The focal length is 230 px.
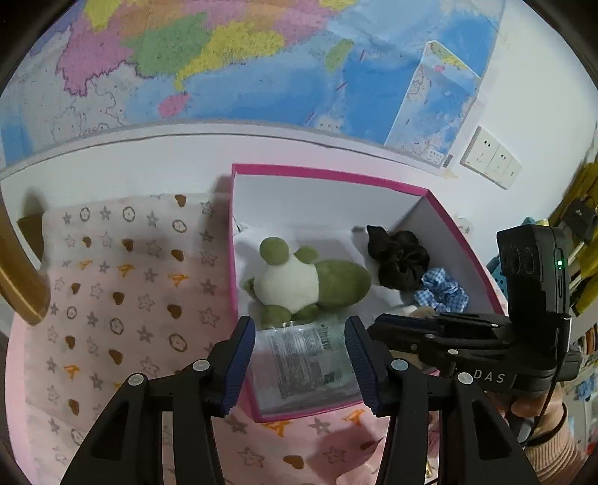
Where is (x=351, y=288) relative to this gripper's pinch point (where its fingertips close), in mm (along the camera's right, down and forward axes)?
(52, -8, 98)

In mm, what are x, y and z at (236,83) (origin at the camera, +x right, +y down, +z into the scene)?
(-68, -190, 183)

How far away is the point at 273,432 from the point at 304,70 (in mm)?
368

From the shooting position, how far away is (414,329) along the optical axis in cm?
14.6

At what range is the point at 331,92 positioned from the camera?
21.1cm

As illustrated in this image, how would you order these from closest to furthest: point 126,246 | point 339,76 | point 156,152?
1. point 339,76
2. point 156,152
3. point 126,246

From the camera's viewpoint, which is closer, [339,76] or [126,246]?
[339,76]

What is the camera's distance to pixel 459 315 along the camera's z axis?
168mm

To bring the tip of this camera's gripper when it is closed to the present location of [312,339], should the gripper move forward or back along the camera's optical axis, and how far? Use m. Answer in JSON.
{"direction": "forward", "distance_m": 0.078}

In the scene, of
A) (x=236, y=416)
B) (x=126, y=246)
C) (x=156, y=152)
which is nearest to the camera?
(x=236, y=416)

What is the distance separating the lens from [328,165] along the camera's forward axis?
11.61 inches

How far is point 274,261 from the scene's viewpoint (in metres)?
0.22

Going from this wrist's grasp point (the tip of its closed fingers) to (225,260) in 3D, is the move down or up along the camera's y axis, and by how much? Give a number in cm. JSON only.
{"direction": "up", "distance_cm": 3.6}

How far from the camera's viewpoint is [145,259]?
9.71 inches

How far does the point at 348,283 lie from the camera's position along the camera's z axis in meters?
0.23

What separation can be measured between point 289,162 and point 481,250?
0.71 m

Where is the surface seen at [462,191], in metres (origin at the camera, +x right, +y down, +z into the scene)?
(0.338, -0.146, 0.377)

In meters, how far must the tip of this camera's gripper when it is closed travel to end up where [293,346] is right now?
0.08

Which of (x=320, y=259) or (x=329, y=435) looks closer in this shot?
(x=329, y=435)

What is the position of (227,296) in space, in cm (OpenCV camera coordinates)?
(-8.2, 3.9, 25.0)

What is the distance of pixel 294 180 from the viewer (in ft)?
0.86

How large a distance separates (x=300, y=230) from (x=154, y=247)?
0.673 feet

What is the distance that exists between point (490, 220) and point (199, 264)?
27.67 inches

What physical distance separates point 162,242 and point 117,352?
0.481 feet

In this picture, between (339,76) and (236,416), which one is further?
(339,76)

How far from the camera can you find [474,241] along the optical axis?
1.769 ft

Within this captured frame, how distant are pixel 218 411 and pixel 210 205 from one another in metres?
0.26
